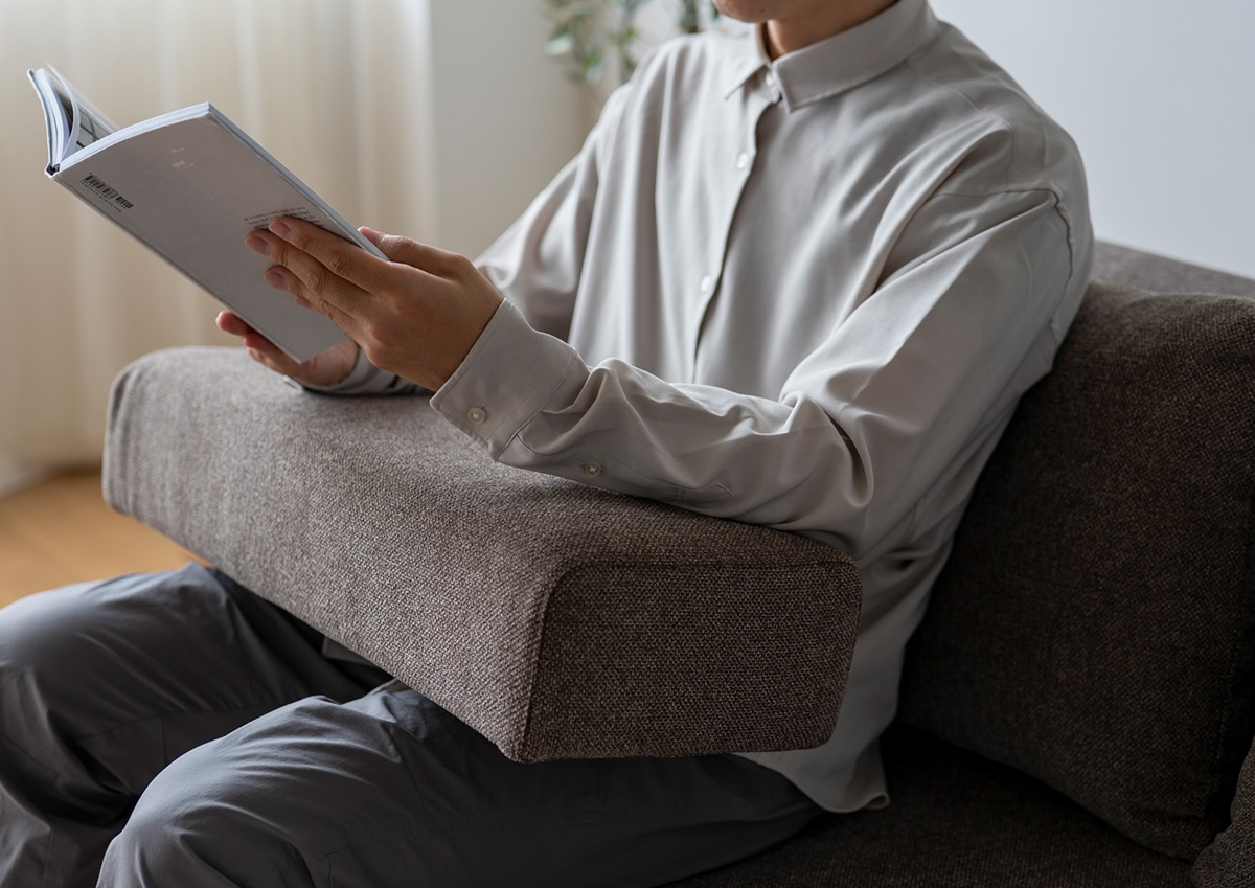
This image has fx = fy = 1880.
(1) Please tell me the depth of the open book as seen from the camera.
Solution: 45.7 inches.
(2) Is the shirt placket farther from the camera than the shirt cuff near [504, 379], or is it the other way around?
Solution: The shirt placket.
